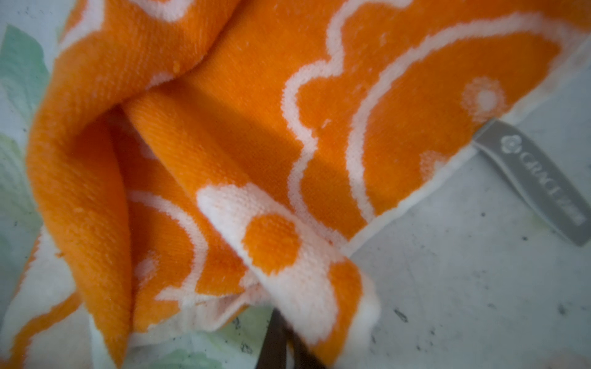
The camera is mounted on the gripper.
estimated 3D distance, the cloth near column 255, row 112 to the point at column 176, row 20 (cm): 4
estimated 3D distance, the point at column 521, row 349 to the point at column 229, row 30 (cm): 19
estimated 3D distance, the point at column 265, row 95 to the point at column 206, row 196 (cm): 5
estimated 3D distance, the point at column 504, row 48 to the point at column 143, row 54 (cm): 14
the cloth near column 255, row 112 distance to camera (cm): 9
